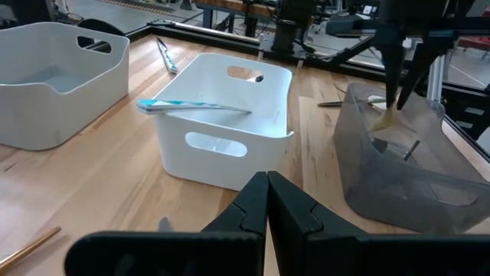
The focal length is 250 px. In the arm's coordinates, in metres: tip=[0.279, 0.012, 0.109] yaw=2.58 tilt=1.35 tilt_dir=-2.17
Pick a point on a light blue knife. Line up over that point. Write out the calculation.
Light blue knife: pixel (150, 106)
Spot straight below the gripper: below the picture
Gap right in the picture ≈ -0.084 m
Gap up in the picture ≈ 0.098 m
Picture right, in the arm's axes = (cos(yaw), sin(yaw)) = (cos(2.58), sin(2.58)) = (-0.846, 0.533)
Picture up, in the arm's axes = (-sin(yaw), cos(yaw)) = (-0.533, -0.846)
Move = gap right * picture right + gap up * picture up = -0.084 * (-0.846, 0.533) + 0.098 * (-0.533, -0.846) = (0.019, -0.128) m
Target = tip + move = (0.279, 0.012) + (0.019, -0.128) = (0.298, -0.116) m
Distance to move = sqrt(0.019^2 + (-0.128)^2) = 0.129 m
Already lined up (within 0.02 m)? 0.129 >= 0.02, so no
